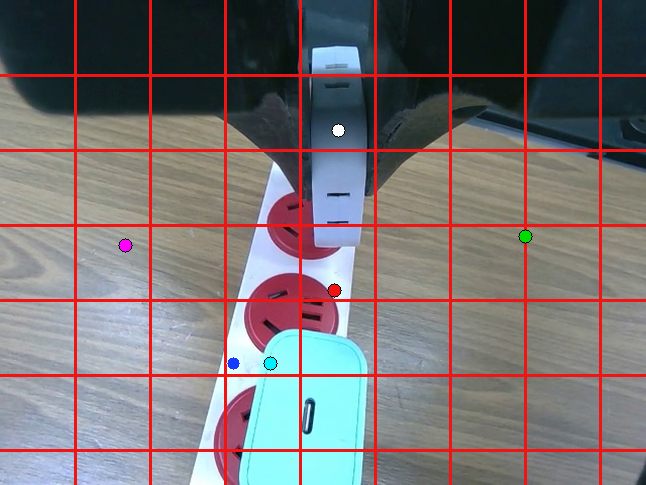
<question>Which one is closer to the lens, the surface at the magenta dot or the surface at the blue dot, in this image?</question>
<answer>The surface at the blue dot.</answer>
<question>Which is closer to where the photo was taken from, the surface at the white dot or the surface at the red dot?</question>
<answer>The surface at the white dot.</answer>
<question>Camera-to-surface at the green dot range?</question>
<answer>Approx. 9.2 inches.</answer>
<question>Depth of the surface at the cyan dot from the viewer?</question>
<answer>Approx. 4.0 inches.</answer>
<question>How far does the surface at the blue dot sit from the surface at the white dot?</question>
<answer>Approx. 3.6 inches.</answer>
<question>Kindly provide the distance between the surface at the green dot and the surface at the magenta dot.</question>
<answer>Approx. 8.7 inches.</answer>
